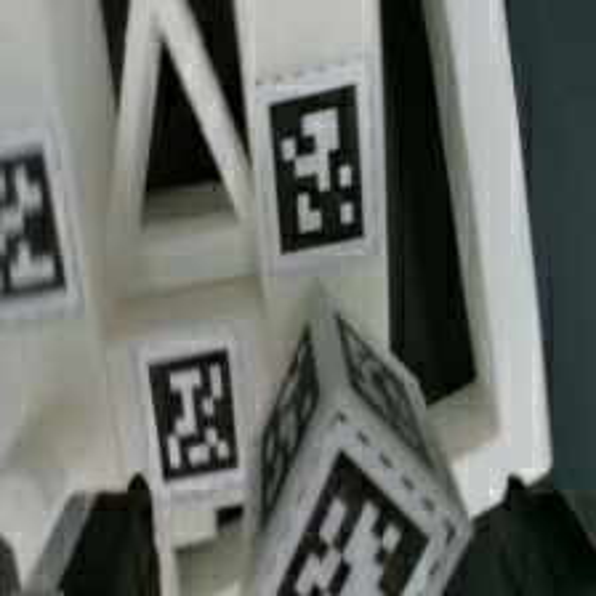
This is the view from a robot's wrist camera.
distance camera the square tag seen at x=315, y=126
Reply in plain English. Estimated at 9.4 centimeters.
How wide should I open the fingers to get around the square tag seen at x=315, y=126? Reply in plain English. About 2.5 centimeters, judging by the image.
